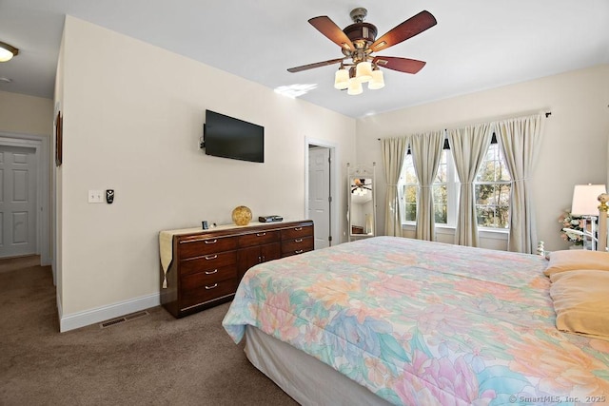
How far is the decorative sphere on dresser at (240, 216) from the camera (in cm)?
332.4
